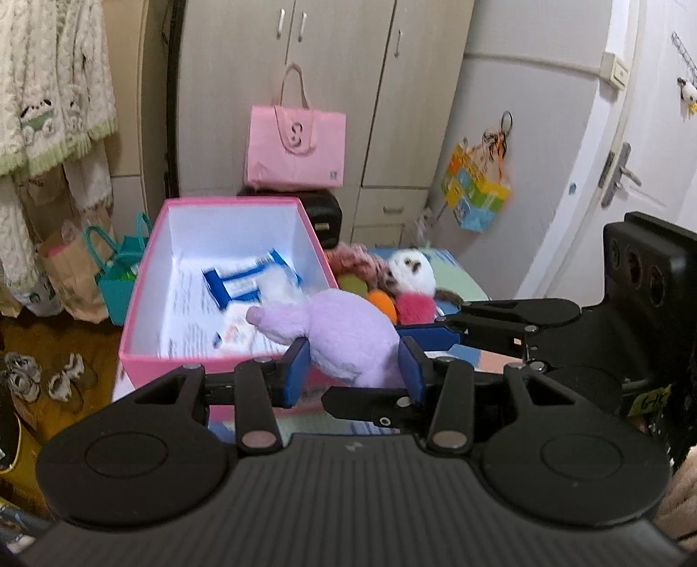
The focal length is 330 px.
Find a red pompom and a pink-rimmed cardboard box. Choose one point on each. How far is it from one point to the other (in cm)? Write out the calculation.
Red pompom: pixel (414, 308), depth ≈ 43.6 cm
Pink-rimmed cardboard box: pixel (170, 329), depth ≈ 35.8 cm
Offset across the image ≈ 31.4 cm
Depth offset = 43.6 - 35.8 = 7.8 cm
Straight-line distance = √(offset across the image² + depth offset²) = √(31.4² + 7.8²) = 32.4 cm
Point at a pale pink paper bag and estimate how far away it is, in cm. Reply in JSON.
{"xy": [296, 148], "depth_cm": 97.3}
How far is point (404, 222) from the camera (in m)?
1.474
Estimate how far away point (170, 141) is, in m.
1.006
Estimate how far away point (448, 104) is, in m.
1.177
